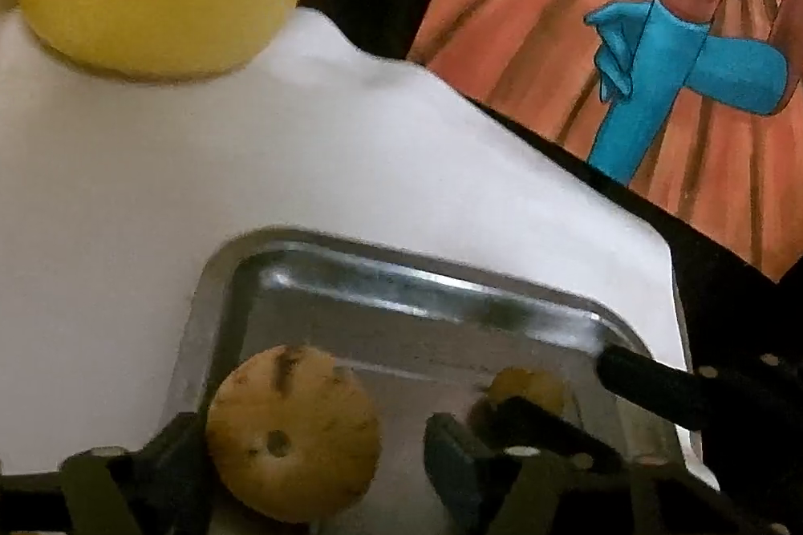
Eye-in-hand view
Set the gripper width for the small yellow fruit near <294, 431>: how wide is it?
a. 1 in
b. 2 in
b
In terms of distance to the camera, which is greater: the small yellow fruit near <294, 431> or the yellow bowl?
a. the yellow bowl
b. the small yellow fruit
a
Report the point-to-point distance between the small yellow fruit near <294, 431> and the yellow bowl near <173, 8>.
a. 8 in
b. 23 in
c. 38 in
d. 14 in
a
